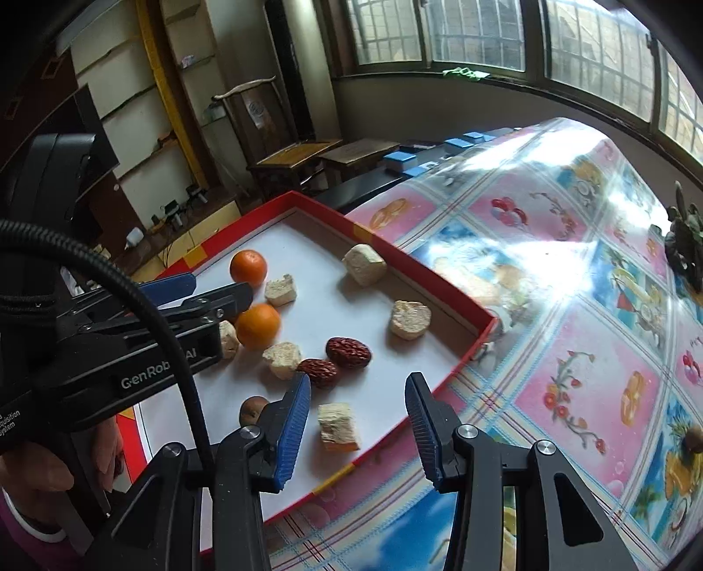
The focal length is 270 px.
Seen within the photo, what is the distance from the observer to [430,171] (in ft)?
0.97

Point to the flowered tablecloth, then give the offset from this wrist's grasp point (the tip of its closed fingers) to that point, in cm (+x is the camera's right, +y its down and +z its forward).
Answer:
(571, 352), offset (16.9, -0.6, 3.0)

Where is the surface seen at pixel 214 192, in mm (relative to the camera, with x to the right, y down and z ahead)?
(-946, -819, 1539)

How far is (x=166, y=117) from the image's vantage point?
1070 mm

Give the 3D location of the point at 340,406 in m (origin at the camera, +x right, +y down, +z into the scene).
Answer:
(-0.007, 0.050, 0.138)

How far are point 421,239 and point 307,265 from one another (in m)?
0.11

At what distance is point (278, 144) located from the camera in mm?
1403

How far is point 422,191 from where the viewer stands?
0.910 ft

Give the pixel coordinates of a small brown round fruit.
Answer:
[253,409]

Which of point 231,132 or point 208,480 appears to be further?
point 231,132

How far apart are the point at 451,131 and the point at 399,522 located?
157.6 centimetres

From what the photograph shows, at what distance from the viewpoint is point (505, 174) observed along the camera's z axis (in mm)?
265

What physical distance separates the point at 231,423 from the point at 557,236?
1.182ft

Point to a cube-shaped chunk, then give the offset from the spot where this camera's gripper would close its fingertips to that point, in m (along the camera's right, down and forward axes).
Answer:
(338, 427), offset (-0.009, 0.022, 0.000)

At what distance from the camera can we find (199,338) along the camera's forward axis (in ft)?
0.30

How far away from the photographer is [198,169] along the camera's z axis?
4.650 ft

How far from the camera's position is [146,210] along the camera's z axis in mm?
1353

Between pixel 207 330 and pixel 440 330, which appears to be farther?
pixel 440 330

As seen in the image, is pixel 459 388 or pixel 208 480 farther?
pixel 459 388

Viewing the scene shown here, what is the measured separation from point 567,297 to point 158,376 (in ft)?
0.94
